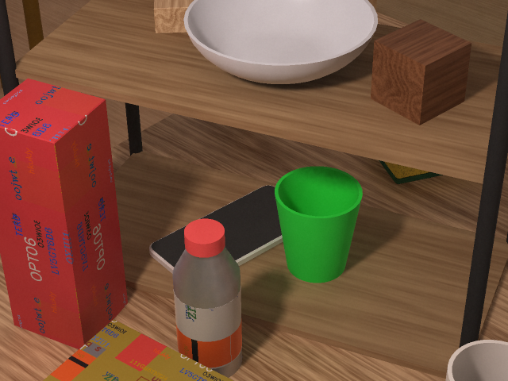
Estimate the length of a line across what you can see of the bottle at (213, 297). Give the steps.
Real size ~ 5.1 cm
Edge pixels: (174, 299), (240, 297)
Size in the image = sqrt((240 - 174)**2 + (299 - 297)**2) = 66 px
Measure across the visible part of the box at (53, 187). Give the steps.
Real size ~ 22.0 cm
Edge pixels: (42, 82), (71, 346)
Size in the image = sqrt((71 - 42)**2 + (346 - 82)**2) = 266 px
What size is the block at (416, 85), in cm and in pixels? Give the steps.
Real size ~ 7.8 cm
Edge pixels: (412, 121), (425, 21)
Size in the image = sqrt((425 - 412)**2 + (121 - 21)**2) = 101 px
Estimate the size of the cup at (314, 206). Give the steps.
Real size ~ 10.0 cm
Edge pixels: (298, 278), (324, 166)
Size in the image = sqrt((324 - 298)**2 + (278 - 166)**2) = 115 px
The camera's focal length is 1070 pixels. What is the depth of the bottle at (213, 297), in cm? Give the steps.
Distance from the camera = focal length * real size / size in the image = 1070 * 5.1 / 66 = 82.7 cm
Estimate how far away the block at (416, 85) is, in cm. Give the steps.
Distance from the camera = focal length * real size / size in the image = 1070 * 7.8 / 101 = 82.6 cm
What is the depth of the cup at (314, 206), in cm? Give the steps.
Distance from the camera = focal length * real size / size in the image = 1070 * 10.0 / 115 = 93.0 cm
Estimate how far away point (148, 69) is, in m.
0.84
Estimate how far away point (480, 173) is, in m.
0.73
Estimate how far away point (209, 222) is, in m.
0.80
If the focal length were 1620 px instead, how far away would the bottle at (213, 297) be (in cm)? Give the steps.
Distance from the camera = focal length * real size / size in the image = 1620 * 5.1 / 66 = 125.2 cm
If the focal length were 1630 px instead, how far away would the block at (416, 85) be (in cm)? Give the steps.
Distance from the camera = focal length * real size / size in the image = 1630 * 7.8 / 101 = 125.9 cm
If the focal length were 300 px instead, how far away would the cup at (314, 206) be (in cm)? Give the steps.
Distance from the camera = focal length * real size / size in the image = 300 * 10.0 / 115 = 26.1 cm
